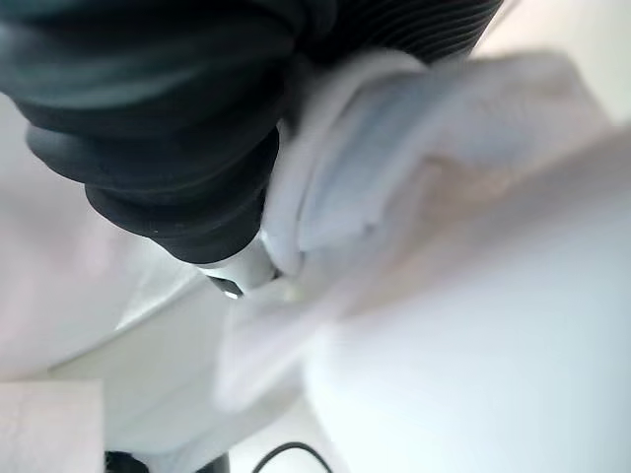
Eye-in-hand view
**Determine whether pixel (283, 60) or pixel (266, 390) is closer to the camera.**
Pixel (283, 60)

